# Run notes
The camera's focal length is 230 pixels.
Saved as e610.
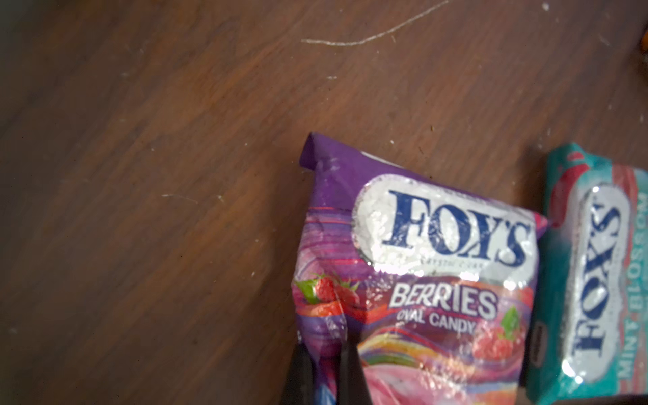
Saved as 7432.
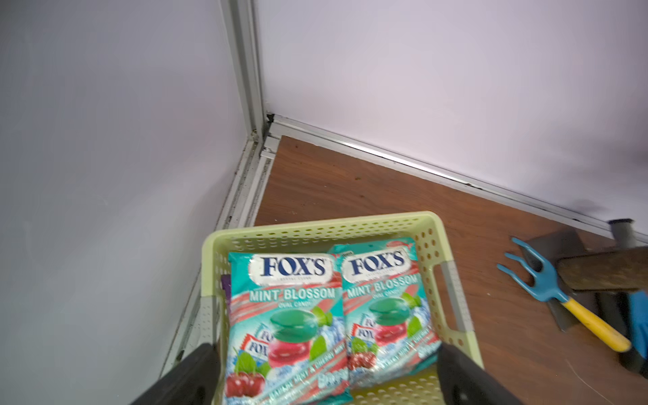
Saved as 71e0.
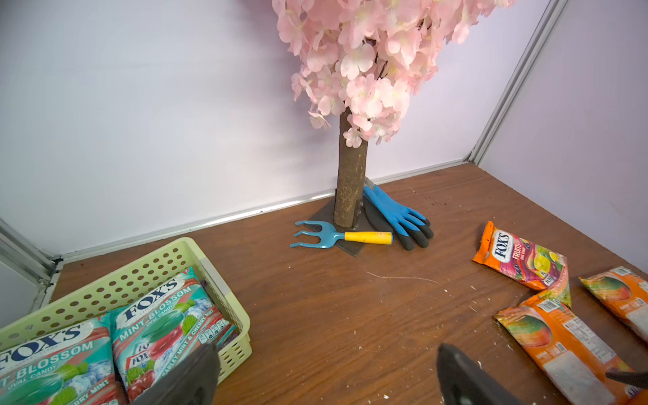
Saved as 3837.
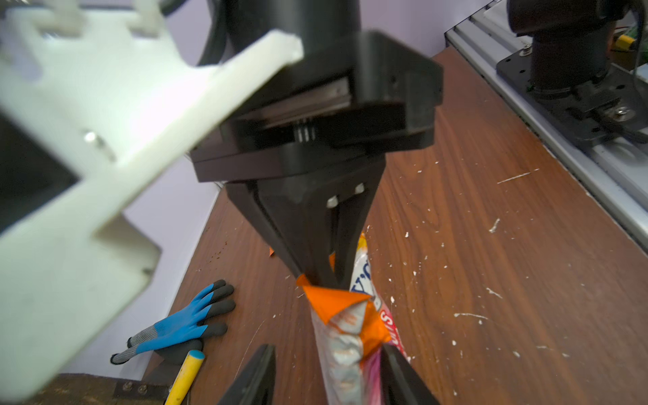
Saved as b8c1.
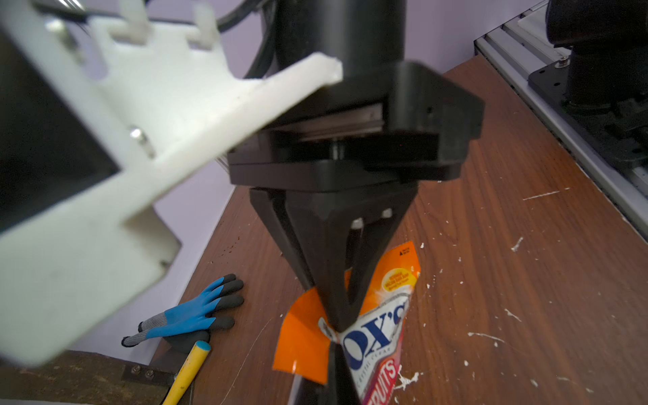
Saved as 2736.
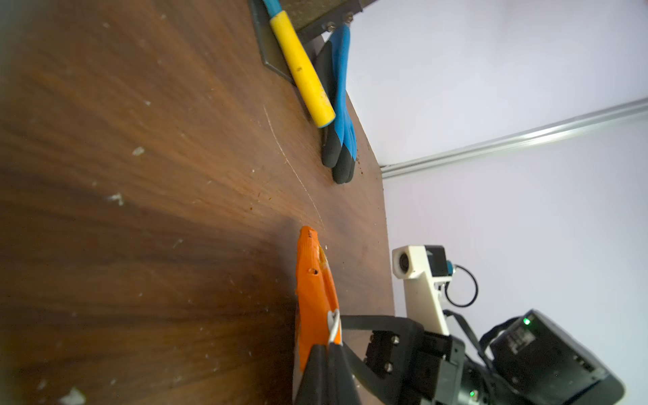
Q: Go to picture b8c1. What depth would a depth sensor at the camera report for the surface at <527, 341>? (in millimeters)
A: 179 mm
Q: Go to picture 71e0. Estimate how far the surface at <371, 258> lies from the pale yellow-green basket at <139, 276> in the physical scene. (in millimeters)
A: 403 mm
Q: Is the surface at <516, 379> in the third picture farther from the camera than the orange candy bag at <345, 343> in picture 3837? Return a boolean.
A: true
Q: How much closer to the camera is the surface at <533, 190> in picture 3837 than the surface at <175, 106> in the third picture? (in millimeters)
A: 155 mm
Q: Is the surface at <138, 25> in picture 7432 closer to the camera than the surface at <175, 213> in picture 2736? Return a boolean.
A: false
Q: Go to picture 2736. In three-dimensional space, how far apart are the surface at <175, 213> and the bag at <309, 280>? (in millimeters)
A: 76 mm
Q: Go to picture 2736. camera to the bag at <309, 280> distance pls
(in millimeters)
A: 130 mm
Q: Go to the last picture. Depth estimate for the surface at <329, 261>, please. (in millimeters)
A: 276 mm
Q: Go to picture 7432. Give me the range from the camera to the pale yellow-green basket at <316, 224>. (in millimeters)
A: 277 mm
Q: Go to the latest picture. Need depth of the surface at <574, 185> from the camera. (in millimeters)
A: 571 mm
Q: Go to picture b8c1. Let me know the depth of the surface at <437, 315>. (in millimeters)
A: 222 mm
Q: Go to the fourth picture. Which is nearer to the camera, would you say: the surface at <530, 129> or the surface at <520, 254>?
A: the surface at <520, 254>
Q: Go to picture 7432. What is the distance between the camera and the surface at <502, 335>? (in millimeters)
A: 363 mm
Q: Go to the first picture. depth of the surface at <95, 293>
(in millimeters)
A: 90 mm
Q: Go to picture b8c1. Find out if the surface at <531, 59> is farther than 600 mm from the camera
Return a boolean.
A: false
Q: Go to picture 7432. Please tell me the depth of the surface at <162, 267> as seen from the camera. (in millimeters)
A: 253 mm
